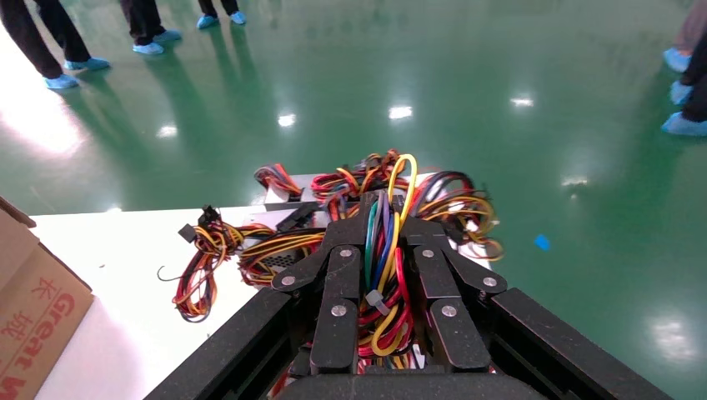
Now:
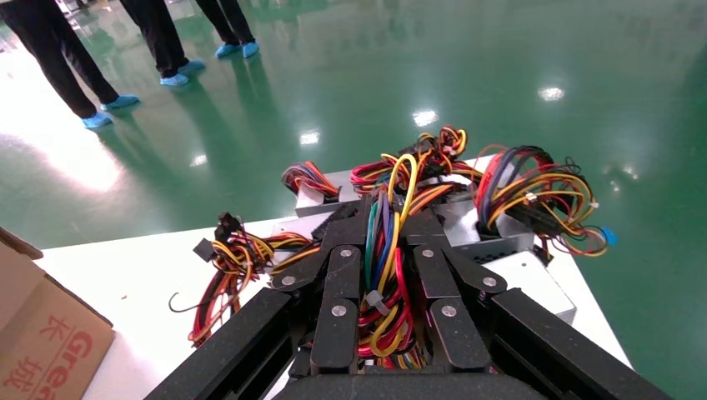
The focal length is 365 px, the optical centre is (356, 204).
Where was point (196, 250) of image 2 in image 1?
[180, 232]
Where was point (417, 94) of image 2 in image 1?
[394, 89]
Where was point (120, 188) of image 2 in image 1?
[84, 156]
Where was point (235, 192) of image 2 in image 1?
[205, 171]
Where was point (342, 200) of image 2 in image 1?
[303, 200]
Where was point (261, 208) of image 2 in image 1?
[230, 192]
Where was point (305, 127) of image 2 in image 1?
[281, 112]
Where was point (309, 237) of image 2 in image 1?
[274, 229]
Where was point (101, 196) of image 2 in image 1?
[63, 162]
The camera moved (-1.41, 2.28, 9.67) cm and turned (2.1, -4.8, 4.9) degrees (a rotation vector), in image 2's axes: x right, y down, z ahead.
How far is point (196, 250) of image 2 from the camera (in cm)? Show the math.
In image 1: (180, 232)
Lens distortion: small
Without the rotation = (180, 232) rotated by (-2.1, 4.8, -4.9) degrees = (219, 257)
Disparity in x = 219 − 196 = 23 px
Pixels from centre = 219 − 356 = -137 px
Depth = (focal length × move right − pixels from centre × move ahead) / disparity = (365 × (-1.41) − (-137) × 9.67) / 23 = (-514.65 − (-1324.79)) / 23 = 810.14 / 23 = 35.2 cm
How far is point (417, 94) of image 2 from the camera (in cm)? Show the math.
In image 1: (394, 89)
Lens distortion: small
Without the rotation = (394, 89) rotated by (-2.1, 4.8, -4.9) degrees = (415, 98)
Disparity in y = 98 − 94 = 4 px, too small to triangulate
Depth ≈ 228.7 cm
